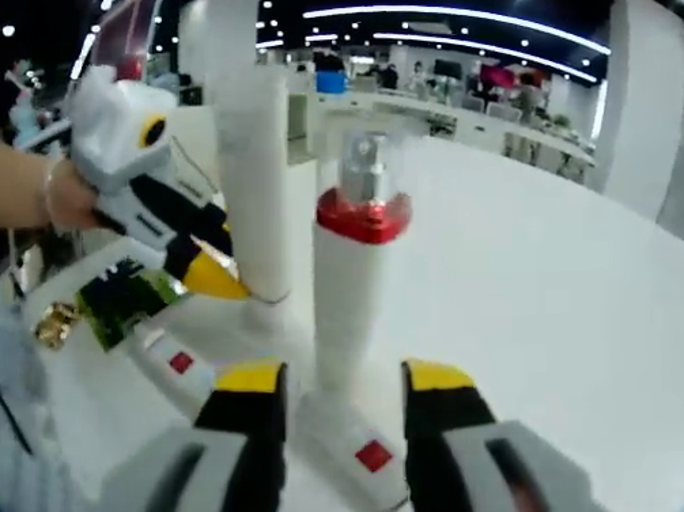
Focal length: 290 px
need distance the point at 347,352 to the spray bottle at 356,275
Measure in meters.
0.058
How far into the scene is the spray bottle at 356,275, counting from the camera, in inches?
5.2
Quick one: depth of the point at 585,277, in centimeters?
29.6
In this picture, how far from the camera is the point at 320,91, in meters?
2.546
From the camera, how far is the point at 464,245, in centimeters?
35.1
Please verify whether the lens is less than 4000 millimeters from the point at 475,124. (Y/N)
Y.
